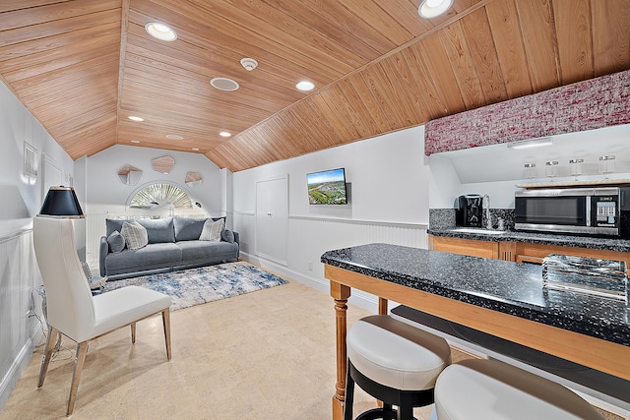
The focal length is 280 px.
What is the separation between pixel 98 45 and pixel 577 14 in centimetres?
302

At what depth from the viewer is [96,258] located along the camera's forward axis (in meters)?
5.43

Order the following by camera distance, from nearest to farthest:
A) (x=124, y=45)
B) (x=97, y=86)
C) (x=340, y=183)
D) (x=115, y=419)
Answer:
(x=115, y=419) → (x=124, y=45) → (x=97, y=86) → (x=340, y=183)

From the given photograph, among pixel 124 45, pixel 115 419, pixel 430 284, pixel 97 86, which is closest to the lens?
pixel 430 284

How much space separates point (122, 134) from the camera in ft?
15.5

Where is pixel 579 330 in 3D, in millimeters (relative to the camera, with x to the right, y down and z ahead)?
(638, 290, 676)

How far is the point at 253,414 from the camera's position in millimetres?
1713

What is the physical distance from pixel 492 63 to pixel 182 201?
6104mm

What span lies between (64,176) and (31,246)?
210 cm

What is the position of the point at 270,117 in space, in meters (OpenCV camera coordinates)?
(-0.61, -1.26, 3.81)

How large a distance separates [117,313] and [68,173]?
146 inches

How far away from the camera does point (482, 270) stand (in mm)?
1124

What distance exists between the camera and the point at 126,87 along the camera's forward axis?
2840mm

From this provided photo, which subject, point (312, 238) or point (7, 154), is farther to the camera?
point (312, 238)

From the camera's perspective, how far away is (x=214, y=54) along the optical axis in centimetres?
221

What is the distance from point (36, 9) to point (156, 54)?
906 millimetres

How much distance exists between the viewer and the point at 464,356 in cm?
226

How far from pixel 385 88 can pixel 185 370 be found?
289cm

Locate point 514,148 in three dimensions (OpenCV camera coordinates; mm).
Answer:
(1710, -532, 2402)

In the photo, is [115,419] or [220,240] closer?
[115,419]

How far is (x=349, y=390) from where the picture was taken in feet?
4.12

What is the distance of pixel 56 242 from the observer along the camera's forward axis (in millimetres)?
1661

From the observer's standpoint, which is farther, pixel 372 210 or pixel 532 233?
pixel 372 210
